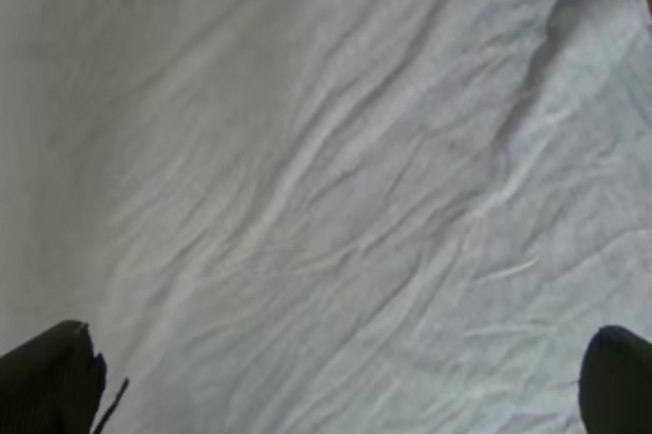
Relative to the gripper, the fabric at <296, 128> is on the left.
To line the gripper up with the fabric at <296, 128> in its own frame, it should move 0.027 m left and 0.078 m down.
